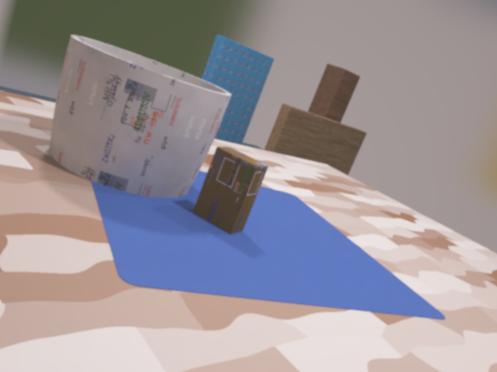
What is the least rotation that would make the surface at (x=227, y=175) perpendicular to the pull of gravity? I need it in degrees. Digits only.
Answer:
90
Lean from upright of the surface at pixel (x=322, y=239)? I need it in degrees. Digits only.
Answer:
90
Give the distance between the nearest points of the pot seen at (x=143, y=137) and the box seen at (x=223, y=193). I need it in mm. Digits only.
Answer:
23
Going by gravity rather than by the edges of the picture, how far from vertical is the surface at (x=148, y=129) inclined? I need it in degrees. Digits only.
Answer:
3
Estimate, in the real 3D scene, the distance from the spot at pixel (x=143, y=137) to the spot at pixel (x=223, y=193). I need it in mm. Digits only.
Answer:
79
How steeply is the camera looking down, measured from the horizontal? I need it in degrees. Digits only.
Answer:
13
